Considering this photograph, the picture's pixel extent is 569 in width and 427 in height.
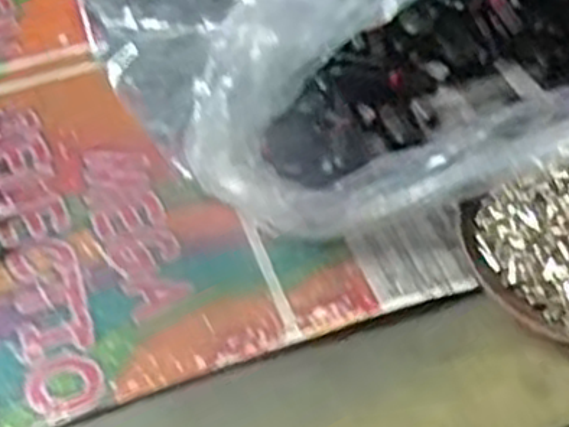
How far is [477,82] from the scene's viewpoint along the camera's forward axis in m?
0.42

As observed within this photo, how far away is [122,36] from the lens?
1.428 feet

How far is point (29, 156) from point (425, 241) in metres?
0.16

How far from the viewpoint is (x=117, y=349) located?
13.40 inches

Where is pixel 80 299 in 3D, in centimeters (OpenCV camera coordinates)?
(-6.9, 2.9, 35.9)

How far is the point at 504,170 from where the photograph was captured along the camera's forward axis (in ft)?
1.15

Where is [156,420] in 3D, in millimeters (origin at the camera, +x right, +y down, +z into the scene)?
(-38, 63, 318)

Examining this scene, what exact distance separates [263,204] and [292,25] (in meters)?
0.07

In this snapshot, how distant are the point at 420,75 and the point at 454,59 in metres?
0.02

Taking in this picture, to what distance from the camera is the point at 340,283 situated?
0.34 metres

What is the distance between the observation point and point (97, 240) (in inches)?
14.86

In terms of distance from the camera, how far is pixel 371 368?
1.047 ft

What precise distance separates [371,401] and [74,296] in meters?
0.11

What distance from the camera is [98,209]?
0.39m

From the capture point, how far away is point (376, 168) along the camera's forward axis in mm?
346

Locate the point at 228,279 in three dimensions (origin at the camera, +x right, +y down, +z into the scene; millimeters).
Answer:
(-19, 23, 356)
